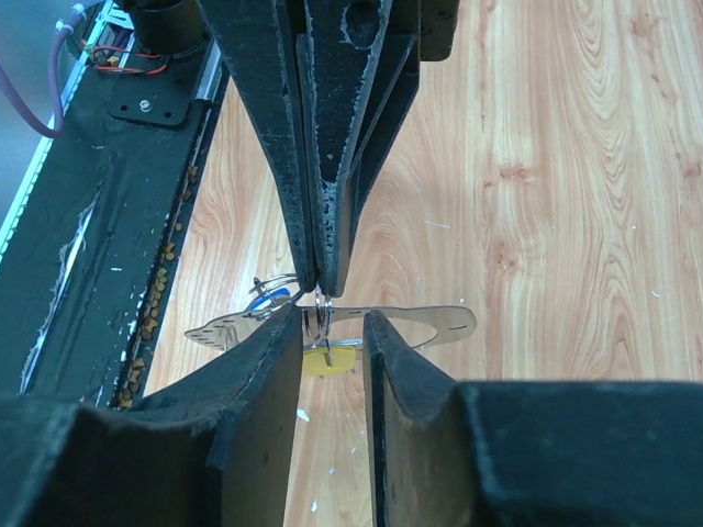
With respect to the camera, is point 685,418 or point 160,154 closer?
point 685,418

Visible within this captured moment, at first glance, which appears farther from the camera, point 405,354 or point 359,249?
point 359,249

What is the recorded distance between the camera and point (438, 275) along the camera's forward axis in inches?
15.78

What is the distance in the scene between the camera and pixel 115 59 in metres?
0.45

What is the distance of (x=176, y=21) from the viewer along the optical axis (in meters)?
0.41

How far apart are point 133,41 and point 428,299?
373mm

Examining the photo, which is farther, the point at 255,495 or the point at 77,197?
the point at 77,197

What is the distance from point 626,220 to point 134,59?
1.598 feet

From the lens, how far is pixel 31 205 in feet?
1.27

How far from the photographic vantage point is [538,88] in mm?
481

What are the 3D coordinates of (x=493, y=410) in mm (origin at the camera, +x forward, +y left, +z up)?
(34, -10, -10)

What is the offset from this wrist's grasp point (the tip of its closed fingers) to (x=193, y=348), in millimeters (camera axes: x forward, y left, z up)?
(215, 116, -49)

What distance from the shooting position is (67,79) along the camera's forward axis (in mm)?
437

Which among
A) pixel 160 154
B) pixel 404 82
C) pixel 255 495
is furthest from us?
pixel 160 154

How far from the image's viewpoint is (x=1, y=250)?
0.38m

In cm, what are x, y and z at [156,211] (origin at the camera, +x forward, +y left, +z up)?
(40.0, 16.6, 4.5)

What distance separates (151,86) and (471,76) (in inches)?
12.36

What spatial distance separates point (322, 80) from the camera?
103mm

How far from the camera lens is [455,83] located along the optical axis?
1.554ft

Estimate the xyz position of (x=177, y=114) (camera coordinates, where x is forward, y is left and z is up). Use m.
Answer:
(0.426, 0.158, 0.136)

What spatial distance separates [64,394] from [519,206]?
40.3 centimetres

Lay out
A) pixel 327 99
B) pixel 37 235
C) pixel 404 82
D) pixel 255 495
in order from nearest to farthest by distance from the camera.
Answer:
pixel 255 495 < pixel 327 99 < pixel 404 82 < pixel 37 235

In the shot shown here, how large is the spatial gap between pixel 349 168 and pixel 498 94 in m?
0.41

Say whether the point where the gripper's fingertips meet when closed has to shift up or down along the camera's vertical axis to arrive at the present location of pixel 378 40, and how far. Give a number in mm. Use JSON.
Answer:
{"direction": "up", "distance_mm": 63}

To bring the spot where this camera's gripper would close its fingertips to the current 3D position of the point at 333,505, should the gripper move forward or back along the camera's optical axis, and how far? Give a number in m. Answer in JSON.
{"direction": "forward", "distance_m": 0.184}

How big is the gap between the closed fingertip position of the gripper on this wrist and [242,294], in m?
0.25

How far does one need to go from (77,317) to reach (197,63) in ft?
0.85
